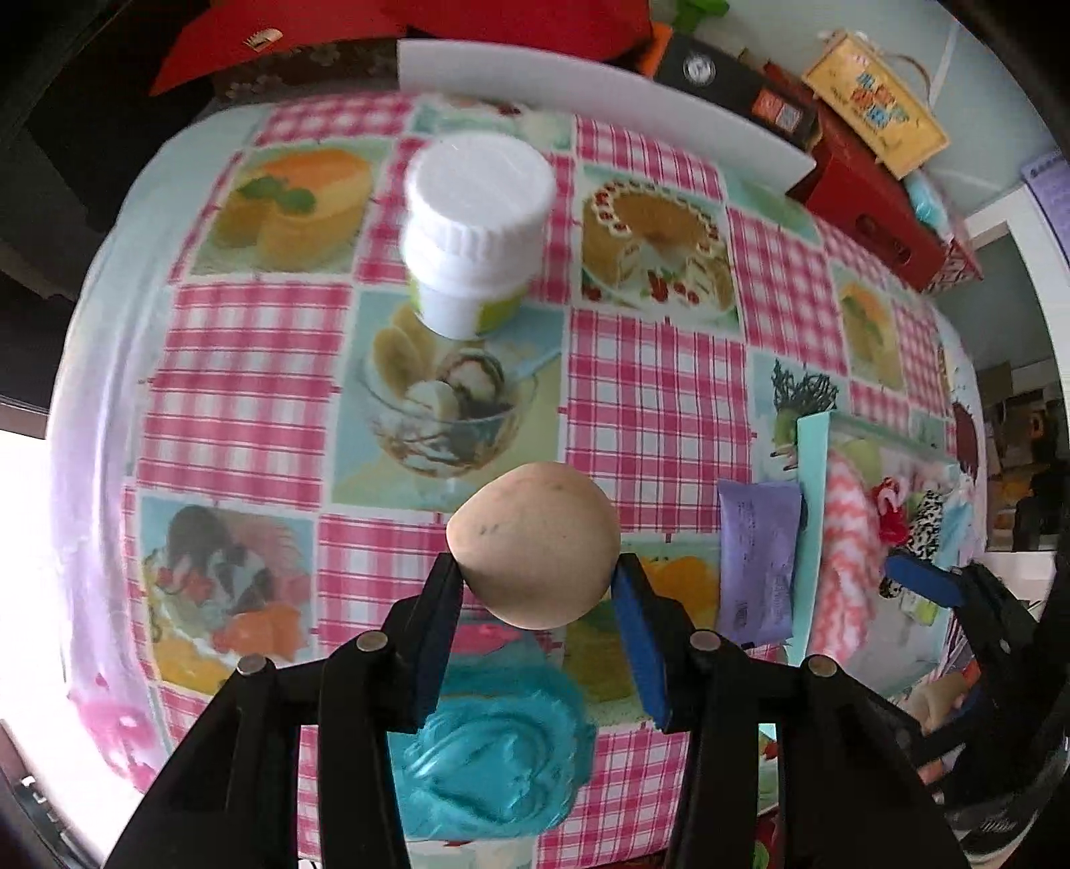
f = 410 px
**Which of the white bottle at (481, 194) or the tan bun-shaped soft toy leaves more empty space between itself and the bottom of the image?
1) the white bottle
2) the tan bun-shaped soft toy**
1)

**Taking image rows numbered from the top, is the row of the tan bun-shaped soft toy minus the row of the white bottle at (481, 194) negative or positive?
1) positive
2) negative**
1)

